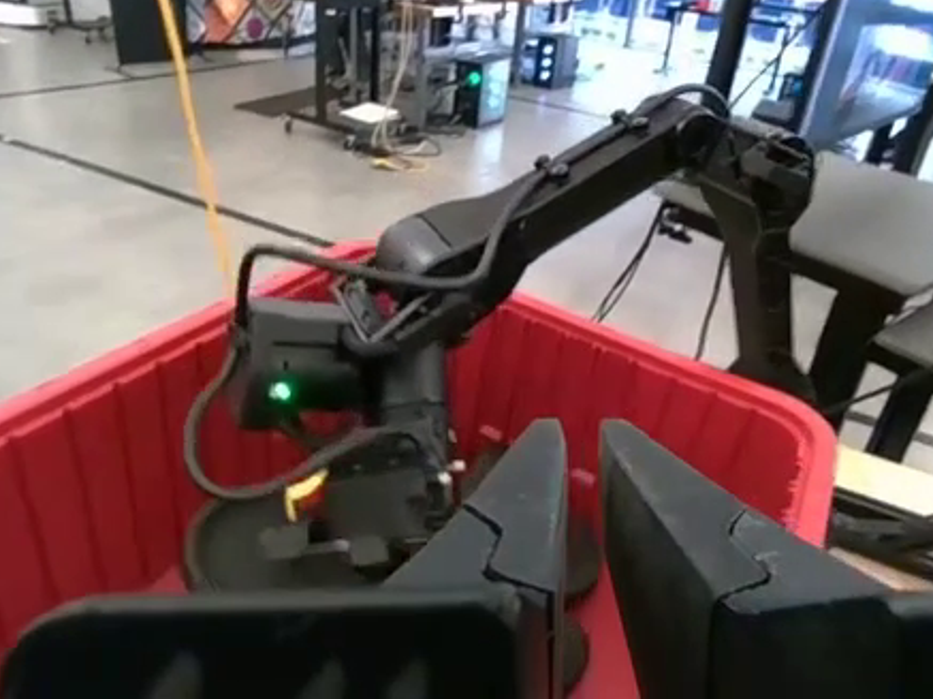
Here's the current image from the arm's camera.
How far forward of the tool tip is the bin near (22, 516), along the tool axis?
22.4 centimeters.

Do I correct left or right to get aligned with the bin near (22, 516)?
Left.

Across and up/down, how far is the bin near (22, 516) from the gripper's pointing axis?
Left 28.8 centimeters, down 17.7 centimeters.

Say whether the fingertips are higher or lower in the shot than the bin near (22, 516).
Higher.

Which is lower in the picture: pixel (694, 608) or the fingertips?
Pixel (694, 608).

